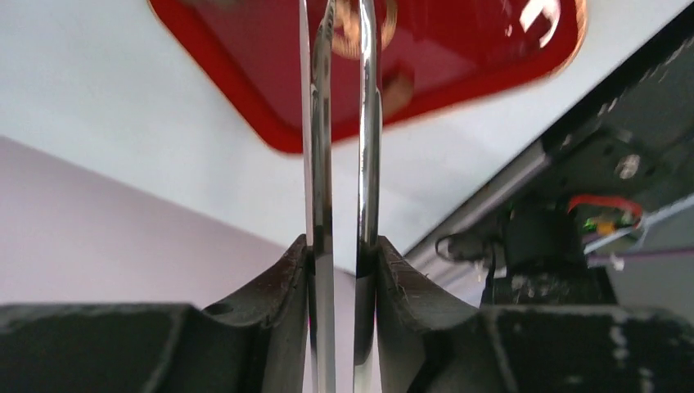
In camera coordinates, the spot at pixel 165,256 has a depth of 48.0 cm.
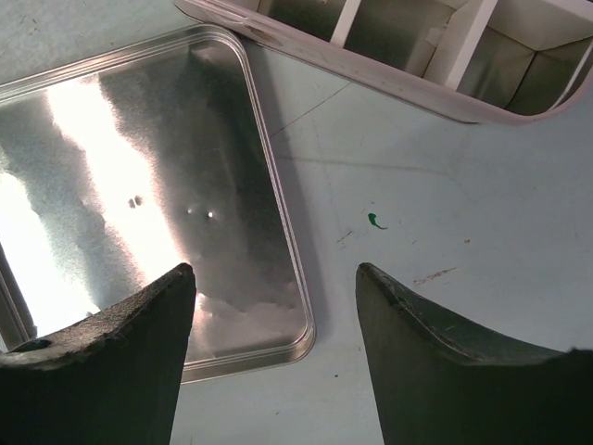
In camera coordinates, the spot at pixel 317,211 has a depth of 22.0 cm.
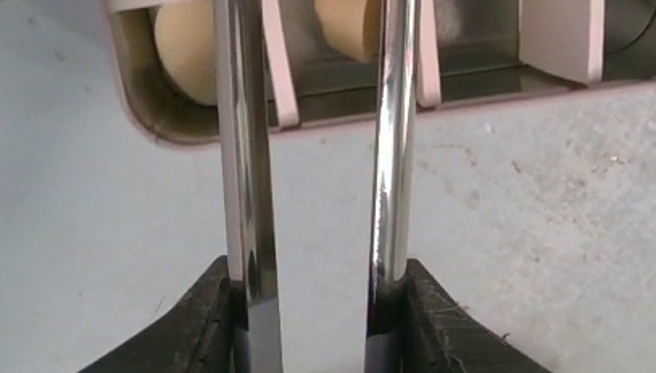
In camera coordinates, the spot at pixel 540,186 has a depth of 27.5 cm.
